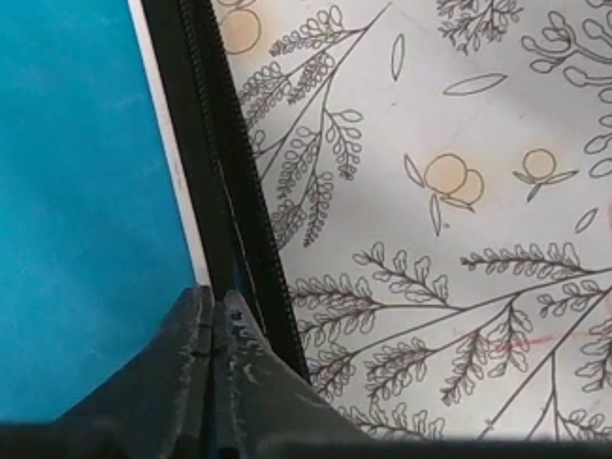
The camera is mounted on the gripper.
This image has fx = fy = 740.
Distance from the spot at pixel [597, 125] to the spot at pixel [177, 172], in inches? 3.7 inches
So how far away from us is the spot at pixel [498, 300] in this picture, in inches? 6.7 inches
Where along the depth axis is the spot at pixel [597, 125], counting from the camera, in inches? 6.7 inches
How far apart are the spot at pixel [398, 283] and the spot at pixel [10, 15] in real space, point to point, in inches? 4.1 inches
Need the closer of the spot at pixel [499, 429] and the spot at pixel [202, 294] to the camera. The spot at pixel [202, 294]
